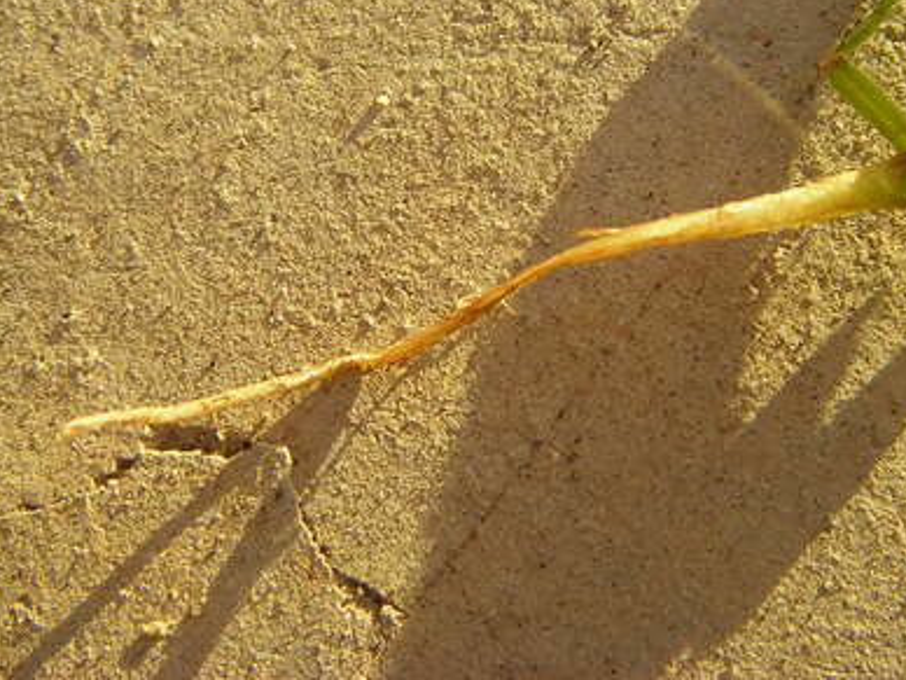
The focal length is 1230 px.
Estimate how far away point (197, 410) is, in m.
0.120
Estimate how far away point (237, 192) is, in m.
0.126
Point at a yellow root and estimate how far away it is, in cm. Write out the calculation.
Position in the image: (589, 251)
Endpoints: (64, 433), (904, 167)
Size in the image = sqrt((904 - 64)^2 + (433 - 167)^2) = 881 px
True size ≈ 8.2 cm
Distance = focal length * true size / size in the image = 1230 * 8.2 / 881 = 11.4 cm
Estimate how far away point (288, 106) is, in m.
0.126
